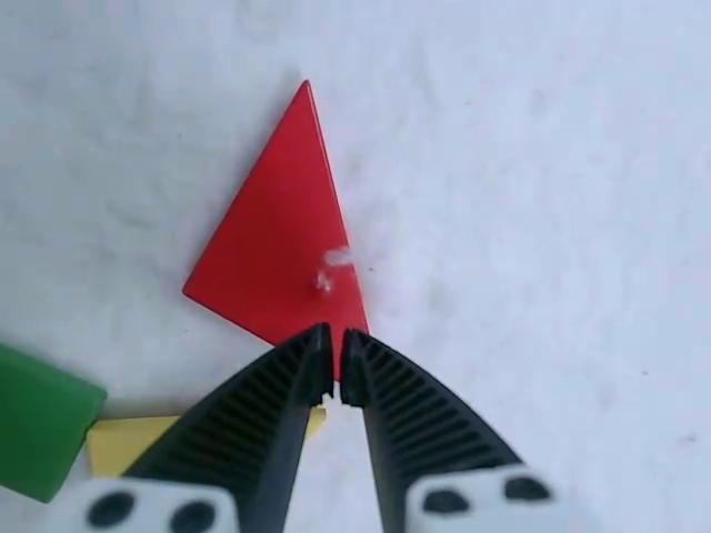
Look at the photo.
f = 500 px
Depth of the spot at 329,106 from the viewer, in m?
0.138

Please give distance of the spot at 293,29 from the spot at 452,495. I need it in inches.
4.7

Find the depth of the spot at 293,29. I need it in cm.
13.5

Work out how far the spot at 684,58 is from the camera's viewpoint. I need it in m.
0.141

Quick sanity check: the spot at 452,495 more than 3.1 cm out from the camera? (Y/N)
Y

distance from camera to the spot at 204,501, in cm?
7.3

